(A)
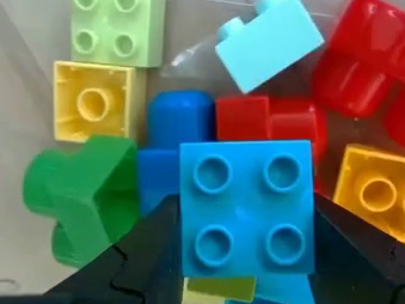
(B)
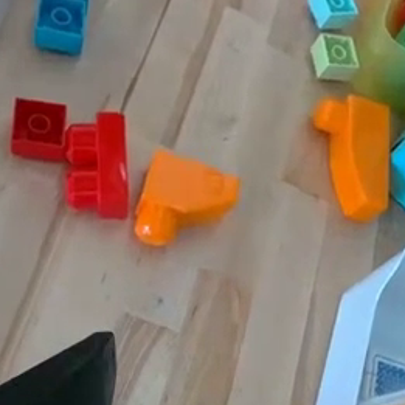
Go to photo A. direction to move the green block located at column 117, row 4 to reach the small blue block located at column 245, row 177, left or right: right
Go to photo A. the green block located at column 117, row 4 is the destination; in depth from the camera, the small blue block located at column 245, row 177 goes farther
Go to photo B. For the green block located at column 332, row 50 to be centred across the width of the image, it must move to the left.
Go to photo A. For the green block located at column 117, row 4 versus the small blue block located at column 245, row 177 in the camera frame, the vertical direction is up.
